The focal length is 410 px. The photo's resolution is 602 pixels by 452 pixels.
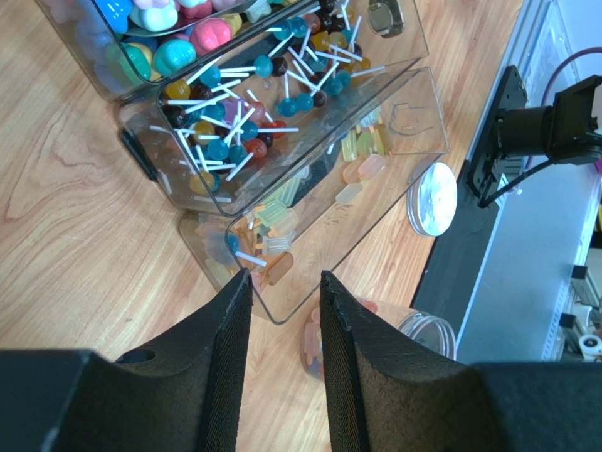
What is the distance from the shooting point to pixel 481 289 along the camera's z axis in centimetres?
57.6

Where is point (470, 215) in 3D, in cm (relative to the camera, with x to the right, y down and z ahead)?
(22.2, -1.4, 54.0)

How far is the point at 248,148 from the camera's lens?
0.936 ft

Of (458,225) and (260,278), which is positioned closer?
(260,278)

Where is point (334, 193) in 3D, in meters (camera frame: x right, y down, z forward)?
(0.030, -0.029, 0.369)

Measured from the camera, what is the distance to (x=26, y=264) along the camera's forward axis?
21.2 centimetres

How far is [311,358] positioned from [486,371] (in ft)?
1.10

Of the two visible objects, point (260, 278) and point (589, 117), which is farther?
point (589, 117)

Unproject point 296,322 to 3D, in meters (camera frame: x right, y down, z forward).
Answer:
(-0.004, 0.083, 0.350)

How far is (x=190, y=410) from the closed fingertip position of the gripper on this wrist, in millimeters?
97

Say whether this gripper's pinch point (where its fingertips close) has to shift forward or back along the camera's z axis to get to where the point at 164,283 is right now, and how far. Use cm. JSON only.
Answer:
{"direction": "forward", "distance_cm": 11.8}

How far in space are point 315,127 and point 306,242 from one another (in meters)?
0.10

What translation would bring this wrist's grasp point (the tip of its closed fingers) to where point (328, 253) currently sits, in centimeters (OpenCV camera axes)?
(3.1, 0.5, 22.2)

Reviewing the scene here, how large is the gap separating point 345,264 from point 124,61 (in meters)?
0.26

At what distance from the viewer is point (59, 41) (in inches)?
8.52

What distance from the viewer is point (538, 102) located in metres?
0.67

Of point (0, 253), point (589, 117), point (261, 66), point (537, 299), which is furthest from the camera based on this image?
point (537, 299)

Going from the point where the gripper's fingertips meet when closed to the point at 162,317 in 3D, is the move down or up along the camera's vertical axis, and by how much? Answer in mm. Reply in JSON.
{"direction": "down", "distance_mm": 40}

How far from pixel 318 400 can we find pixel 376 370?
1.117 feet

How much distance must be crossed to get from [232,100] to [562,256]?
79.5 cm

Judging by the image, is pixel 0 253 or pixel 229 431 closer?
pixel 229 431

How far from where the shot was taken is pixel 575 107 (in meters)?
0.46

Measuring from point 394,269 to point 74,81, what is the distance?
13.37 inches

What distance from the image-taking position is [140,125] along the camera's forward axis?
0.23 metres

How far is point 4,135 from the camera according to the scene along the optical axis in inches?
7.96

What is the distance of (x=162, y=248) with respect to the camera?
0.868 ft

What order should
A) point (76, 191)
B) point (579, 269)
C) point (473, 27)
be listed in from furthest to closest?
1. point (579, 269)
2. point (473, 27)
3. point (76, 191)
